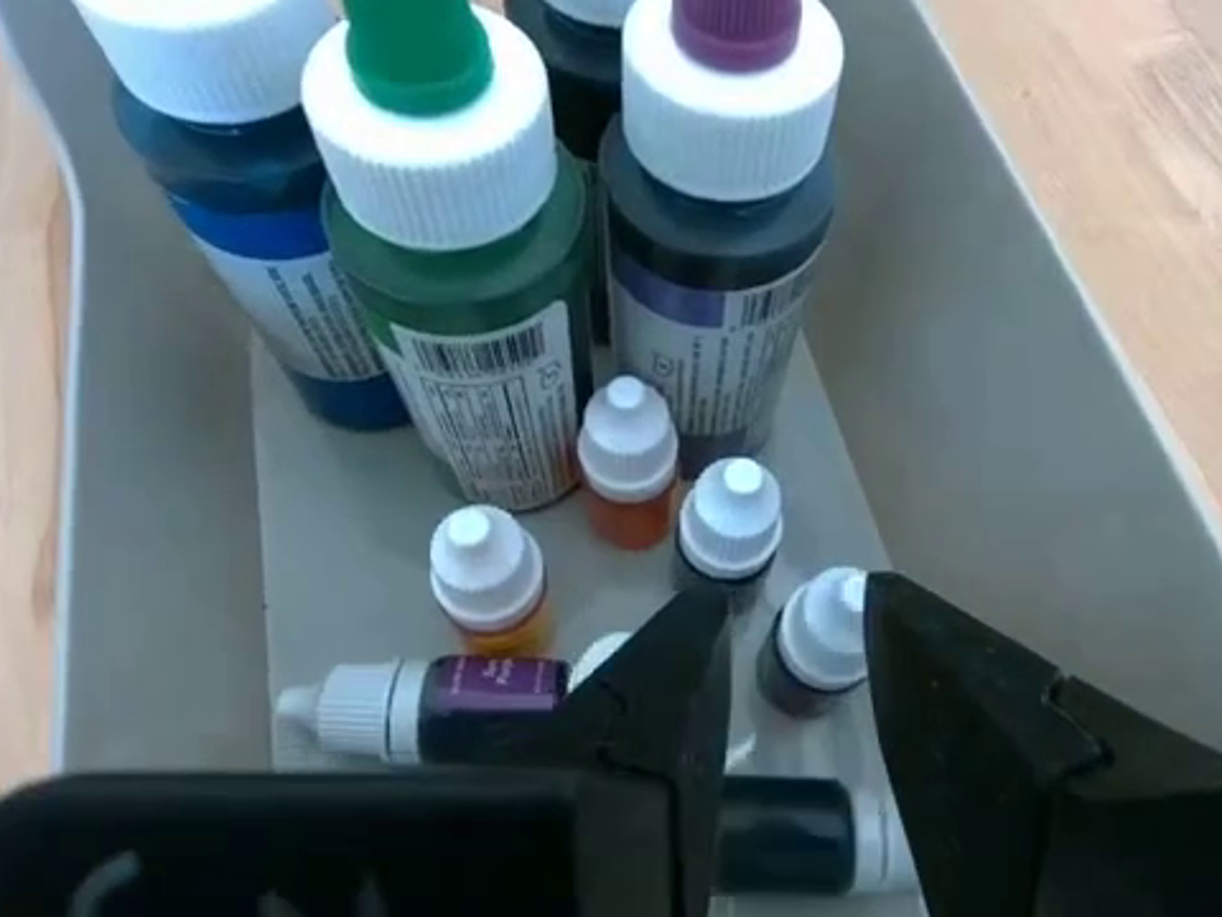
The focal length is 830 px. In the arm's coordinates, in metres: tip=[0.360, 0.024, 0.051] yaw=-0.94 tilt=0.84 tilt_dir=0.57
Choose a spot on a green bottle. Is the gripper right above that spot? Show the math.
Green bottle: pixel (451, 243)
Going straight down, the gripper lands at: (775, 653)
Offset right in the picture ≈ -0.044 m
Offset up in the picture ≈ 0.035 m
Picture right, in the arm's axes = (cos(yaw), sin(yaw)) = (cos(-0.94), sin(-0.94)) = (0.590, -0.808)
Picture up, in the arm's axes = (-sin(yaw), cos(yaw)) = (0.808, 0.590)
Move = offset right * picture right + offset up * picture up = -0.044 * (0.590, -0.808) + 0.035 * (0.808, 0.590) = (0.002, 0.056) m
New position = tip + move = (0.360, 0.024) + (0.002, 0.056) = (0.362, 0.080) m
Distance to move = sqrt(0.002^2 + 0.056^2) = 0.056 m
Lined up (within 0.02 m)? 0.056 >= 0.02, so no
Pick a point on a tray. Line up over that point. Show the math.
Tray: pixel (1037, 459)
Going straight down, the gripper lands at: (775, 653)
Offset right in the picture ≈ 0.038 m
Offset up in the picture ≈ 0.023 m
Picture right, in the arm's axes = (cos(yaw), sin(yaw)) = (cos(-0.94), sin(-0.94)) = (0.590, -0.808)
Picture up, in the arm's axes = (-sin(yaw), cos(yaw)) = (0.808, 0.590)
Move = offset right * picture right + offset up * picture up = 0.038 * (0.590, -0.808) + 0.023 * (0.808, 0.590) = (0.041, -0.017) m
New position = tip + move = (0.360, 0.024) + (0.041, -0.017) = (0.401, 0.007) m
Distance to move = sqrt(0.041^2 + (-0.017)^2) = 0.044 m
Already lined up (within 0.02 m)? 0.044 >= 0.02, so no
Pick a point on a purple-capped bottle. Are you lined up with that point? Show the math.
Purple-capped bottle: pixel (714, 217)
Going straight down, the gripper lands at: (775, 653)
Offset right in the picture ≈ -0.012 m
Offset up in the picture ≈ 0.047 m
Picture right, in the arm's axes = (cos(yaw), sin(yaw)) = (cos(-0.94), sin(-0.94)) = (0.590, -0.808)
Picture up, in the arm's axes = (-sin(yaw), cos(yaw)) = (0.808, 0.590)
Move = offset right * picture right + offset up * picture up = -0.012 * (0.590, -0.808) + 0.047 * (0.808, 0.590) = (0.031, 0.037) m
New position = tip + move = (0.360, 0.024) + (0.031, 0.037) = (0.391, 0.061) m
Distance to move = sqrt(0.031^2 + 0.037^2) = 0.048 m
Lined up (within 0.02 m)? 0.048 >= 0.02, so no
